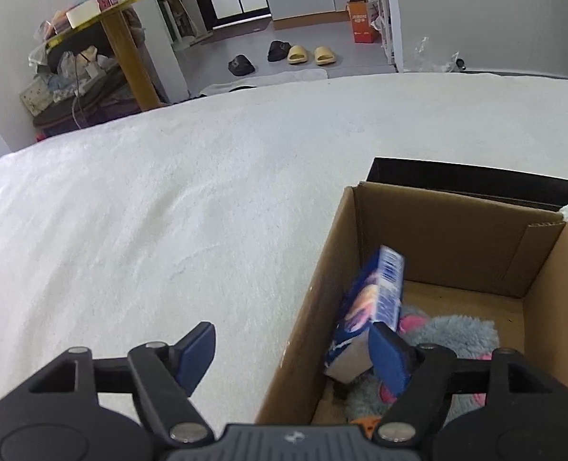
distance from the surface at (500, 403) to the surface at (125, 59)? 47.0 in.
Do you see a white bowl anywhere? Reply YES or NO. NO.
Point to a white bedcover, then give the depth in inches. (130, 231), 16.8 in
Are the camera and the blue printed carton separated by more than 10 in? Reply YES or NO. NO.
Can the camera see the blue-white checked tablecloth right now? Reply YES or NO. NO.
